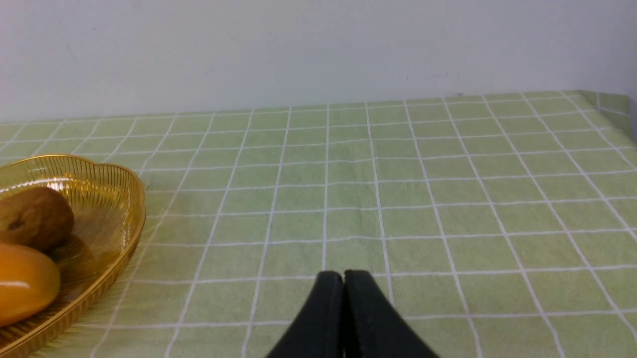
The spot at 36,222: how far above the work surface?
4 cm
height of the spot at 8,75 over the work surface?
6 cm
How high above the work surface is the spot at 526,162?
0 cm
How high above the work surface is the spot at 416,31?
9 cm
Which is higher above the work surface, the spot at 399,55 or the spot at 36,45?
the spot at 36,45
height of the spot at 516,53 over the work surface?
5 cm
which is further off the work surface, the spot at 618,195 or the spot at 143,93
the spot at 143,93
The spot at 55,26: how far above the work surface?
11 cm
